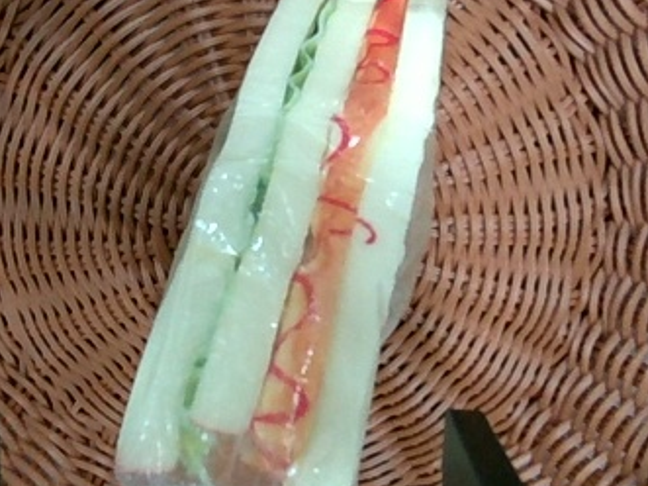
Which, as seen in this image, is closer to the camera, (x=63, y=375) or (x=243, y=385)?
(x=243, y=385)

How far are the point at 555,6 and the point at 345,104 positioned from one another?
87 mm

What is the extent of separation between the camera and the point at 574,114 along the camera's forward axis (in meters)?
0.25

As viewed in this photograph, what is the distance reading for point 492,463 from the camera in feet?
0.43

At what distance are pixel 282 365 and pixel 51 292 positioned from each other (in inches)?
5.49

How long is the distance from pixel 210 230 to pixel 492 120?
0.11 meters

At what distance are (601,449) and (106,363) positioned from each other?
168 millimetres

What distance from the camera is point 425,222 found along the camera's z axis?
20.3cm

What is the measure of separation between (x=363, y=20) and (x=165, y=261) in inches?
4.32

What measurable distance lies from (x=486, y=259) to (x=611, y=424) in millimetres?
64

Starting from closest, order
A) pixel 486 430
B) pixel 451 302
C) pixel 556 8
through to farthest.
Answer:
pixel 486 430 → pixel 556 8 → pixel 451 302

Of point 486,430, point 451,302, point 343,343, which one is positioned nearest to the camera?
point 486,430

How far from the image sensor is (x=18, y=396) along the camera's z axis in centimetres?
27.1

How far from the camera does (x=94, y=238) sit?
26.2 centimetres

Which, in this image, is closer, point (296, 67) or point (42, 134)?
point (296, 67)

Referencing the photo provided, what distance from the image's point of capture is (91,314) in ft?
0.88

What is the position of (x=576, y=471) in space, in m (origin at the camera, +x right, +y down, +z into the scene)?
(0.080, 0.072, 0.254)

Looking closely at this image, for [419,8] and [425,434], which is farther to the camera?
[425,434]

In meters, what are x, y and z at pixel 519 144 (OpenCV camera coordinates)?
(0.063, -0.032, 0.247)

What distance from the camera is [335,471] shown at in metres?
0.15

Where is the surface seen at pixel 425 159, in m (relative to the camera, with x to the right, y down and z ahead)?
(0.026, -0.021, 0.193)

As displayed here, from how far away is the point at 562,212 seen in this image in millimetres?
253

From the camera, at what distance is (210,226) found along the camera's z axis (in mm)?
173
